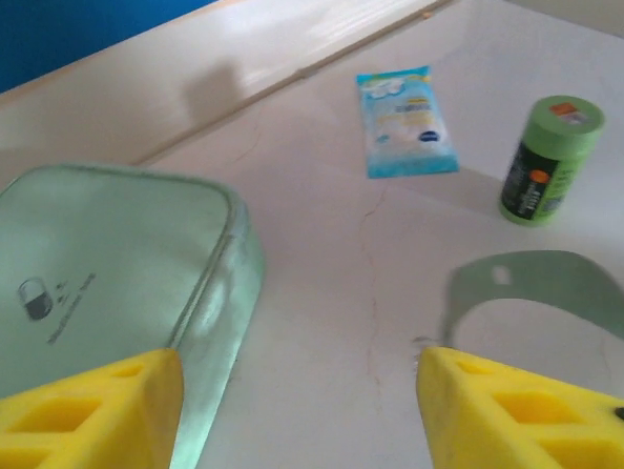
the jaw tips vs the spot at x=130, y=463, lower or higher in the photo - higher
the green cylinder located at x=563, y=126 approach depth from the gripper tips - 23 centimeters
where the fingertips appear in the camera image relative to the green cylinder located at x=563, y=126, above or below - below
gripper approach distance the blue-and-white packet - 37 centimeters
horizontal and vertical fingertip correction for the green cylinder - right: 20 centimeters and up: 0 centimeters
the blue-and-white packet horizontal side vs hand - right
